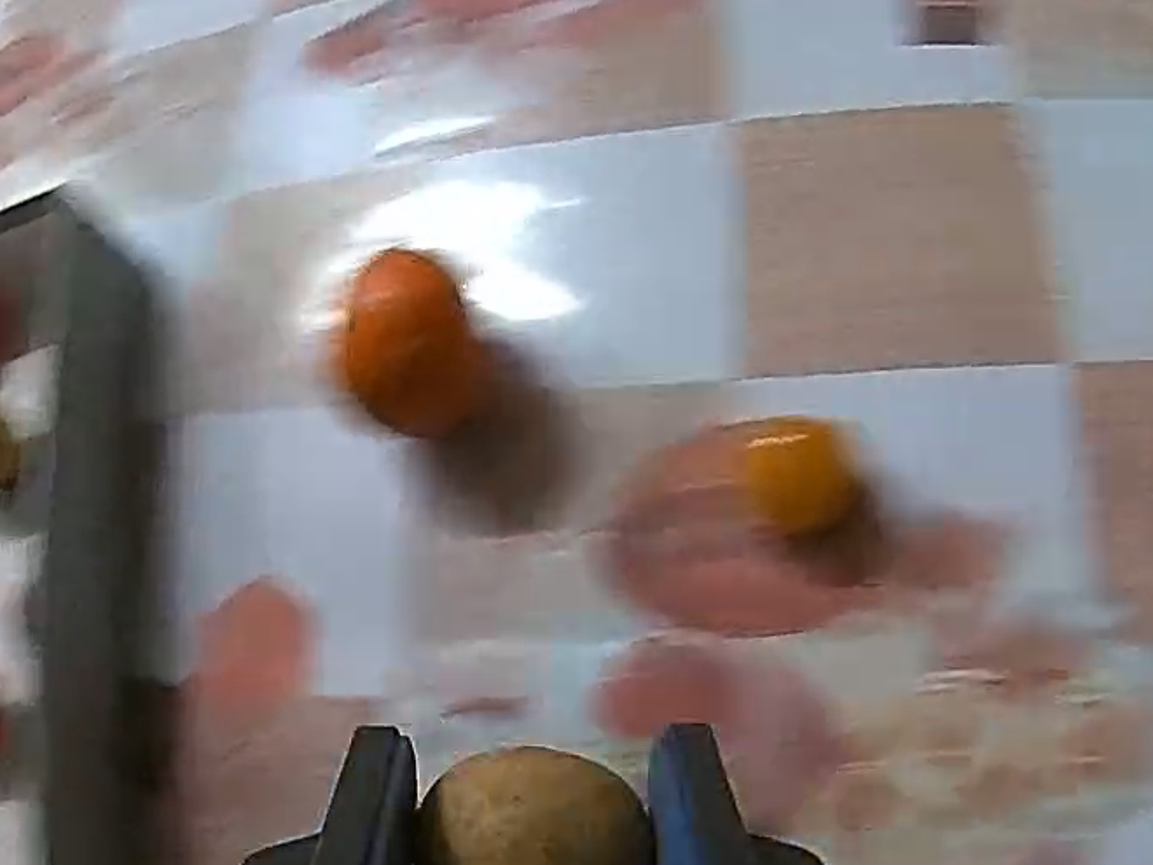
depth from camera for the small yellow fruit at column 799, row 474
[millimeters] 179
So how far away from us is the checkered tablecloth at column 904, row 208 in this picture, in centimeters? 20.7
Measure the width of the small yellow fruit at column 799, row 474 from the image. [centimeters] 1.9
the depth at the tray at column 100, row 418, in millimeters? 231
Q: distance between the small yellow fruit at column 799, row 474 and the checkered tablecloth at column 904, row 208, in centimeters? 6.9
